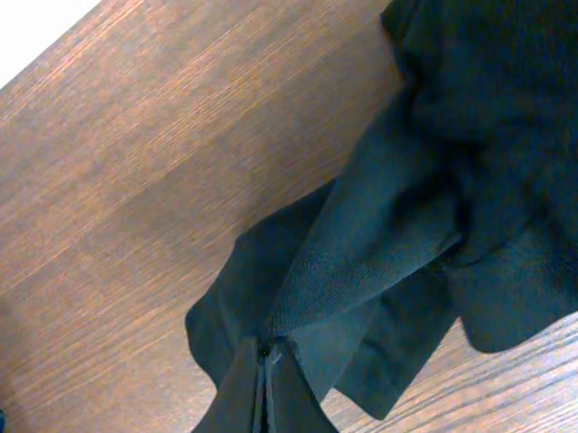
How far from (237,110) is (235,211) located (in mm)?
75

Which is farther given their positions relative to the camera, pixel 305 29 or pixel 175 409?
pixel 175 409

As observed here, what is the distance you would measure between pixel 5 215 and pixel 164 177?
0.15m

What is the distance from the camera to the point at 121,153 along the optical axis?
304mm

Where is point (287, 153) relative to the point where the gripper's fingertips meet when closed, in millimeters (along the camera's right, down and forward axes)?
(4, -80, 191)

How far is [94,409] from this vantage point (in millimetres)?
315

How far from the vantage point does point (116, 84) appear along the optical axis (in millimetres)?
303

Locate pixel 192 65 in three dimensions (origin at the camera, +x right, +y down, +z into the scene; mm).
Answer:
(-74, -115, 294)

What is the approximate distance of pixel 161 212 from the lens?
301 mm

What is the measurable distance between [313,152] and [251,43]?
0.09 metres

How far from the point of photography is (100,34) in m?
0.30

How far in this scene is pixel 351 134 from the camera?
279 mm

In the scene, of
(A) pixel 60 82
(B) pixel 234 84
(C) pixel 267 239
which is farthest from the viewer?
(A) pixel 60 82

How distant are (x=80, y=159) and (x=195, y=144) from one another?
101 millimetres

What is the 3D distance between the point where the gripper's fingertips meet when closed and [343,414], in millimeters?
225

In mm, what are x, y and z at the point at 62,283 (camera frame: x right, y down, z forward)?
(-190, 56, 316)

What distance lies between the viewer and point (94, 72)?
30.6 centimetres

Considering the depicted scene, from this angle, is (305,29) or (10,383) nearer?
(305,29)

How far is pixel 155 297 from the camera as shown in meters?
0.30

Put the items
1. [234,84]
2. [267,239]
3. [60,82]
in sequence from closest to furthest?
[267,239], [234,84], [60,82]

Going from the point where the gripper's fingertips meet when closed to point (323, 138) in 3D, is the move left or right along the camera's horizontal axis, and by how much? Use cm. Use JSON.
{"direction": "right", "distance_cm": 3.0}

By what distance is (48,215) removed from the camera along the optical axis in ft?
1.04

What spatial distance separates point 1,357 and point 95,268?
0.410 ft

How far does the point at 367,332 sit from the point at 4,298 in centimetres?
30.6

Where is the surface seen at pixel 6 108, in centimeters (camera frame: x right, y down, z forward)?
(-24.0, -9.2, 31.8)

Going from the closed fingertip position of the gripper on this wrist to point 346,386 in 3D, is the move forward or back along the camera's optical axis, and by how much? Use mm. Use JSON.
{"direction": "forward", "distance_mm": 185}
